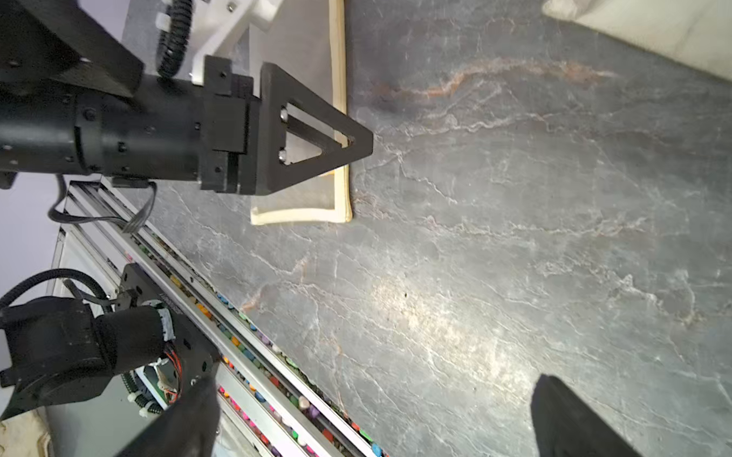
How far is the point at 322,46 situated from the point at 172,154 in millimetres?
188

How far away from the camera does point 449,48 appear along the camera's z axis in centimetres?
25.6

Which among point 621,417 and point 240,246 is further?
point 240,246

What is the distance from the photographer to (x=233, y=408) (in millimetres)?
399

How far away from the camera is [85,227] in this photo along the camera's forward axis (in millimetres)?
557

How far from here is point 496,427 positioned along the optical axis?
0.26 m

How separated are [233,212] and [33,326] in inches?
7.52

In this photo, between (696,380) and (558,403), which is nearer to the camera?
(558,403)

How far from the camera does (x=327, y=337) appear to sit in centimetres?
32.7

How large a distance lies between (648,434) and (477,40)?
24.8 centimetres

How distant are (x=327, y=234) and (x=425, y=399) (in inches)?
5.67

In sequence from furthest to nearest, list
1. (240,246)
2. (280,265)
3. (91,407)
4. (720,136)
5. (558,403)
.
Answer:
(91,407)
(240,246)
(280,265)
(720,136)
(558,403)

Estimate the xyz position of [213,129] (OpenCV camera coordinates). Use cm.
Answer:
(-7.4, -4.6, 17.6)

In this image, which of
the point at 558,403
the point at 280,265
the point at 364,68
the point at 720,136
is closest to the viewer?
the point at 558,403

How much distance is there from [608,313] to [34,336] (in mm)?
452

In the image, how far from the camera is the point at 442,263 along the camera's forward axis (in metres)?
0.27

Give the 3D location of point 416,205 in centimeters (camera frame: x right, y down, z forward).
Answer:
(3.9, -1.8, 27.7)

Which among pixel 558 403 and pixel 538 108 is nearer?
pixel 558 403

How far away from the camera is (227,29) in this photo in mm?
194

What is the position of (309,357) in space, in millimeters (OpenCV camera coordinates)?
(-50, 106, 339)

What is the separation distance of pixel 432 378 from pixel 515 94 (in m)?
0.20

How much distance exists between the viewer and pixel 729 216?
186mm

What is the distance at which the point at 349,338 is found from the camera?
0.32 m
